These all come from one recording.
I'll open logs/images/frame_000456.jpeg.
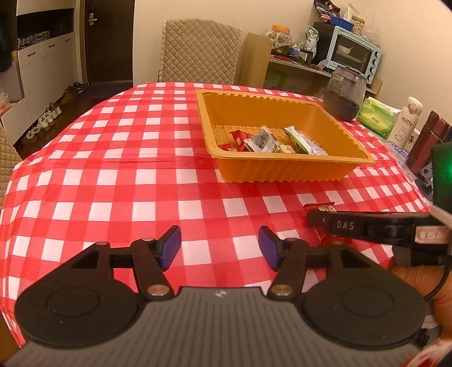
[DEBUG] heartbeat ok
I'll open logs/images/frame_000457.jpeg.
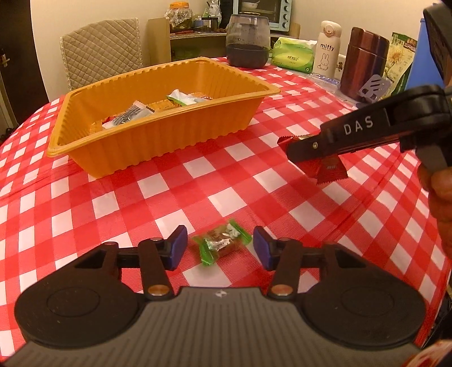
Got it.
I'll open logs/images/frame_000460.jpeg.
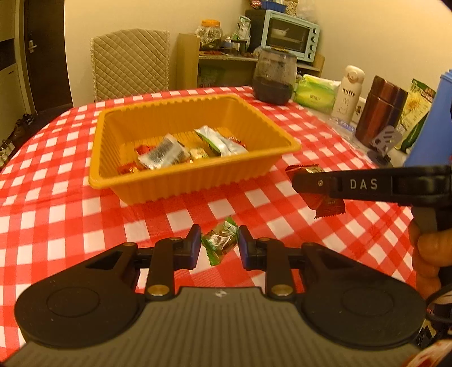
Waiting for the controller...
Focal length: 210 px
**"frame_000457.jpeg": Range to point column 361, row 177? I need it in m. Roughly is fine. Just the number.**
0.23

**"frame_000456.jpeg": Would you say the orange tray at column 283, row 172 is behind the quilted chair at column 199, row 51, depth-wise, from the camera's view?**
no

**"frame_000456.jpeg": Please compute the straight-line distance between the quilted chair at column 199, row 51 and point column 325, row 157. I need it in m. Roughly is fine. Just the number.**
1.01

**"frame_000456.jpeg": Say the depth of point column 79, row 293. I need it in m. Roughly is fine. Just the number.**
0.05

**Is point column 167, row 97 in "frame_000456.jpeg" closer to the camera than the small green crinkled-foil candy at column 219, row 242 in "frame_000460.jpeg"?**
no

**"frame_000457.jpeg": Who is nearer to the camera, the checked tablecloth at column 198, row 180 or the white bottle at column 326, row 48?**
checked tablecloth

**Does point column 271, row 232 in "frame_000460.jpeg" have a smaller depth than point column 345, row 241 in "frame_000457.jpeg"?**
no

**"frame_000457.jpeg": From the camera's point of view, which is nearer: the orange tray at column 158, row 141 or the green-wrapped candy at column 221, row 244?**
green-wrapped candy

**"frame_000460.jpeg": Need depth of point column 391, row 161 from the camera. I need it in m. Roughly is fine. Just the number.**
0.43

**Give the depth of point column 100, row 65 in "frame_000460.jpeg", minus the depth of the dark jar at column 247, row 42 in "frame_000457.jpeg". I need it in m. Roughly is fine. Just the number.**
0.36

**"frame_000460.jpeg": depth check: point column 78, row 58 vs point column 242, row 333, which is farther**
point column 78, row 58

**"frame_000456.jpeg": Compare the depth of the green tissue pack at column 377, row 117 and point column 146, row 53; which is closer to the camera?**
green tissue pack at column 377, row 117

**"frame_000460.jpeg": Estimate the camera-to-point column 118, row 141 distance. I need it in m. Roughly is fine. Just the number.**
0.34

